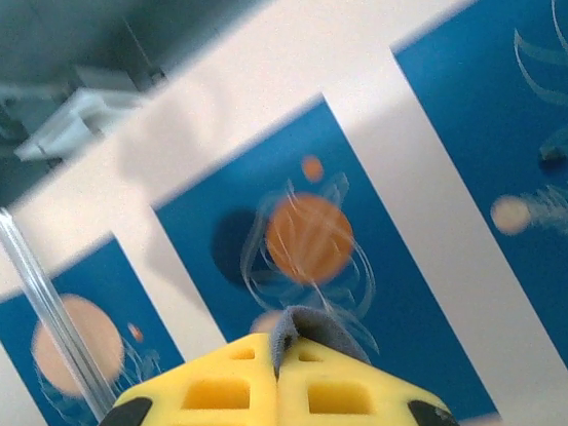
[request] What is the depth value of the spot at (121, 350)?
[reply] about 92.9 cm
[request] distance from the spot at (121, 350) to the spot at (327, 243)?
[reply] about 56.8 cm
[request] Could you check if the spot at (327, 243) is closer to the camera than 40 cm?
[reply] no
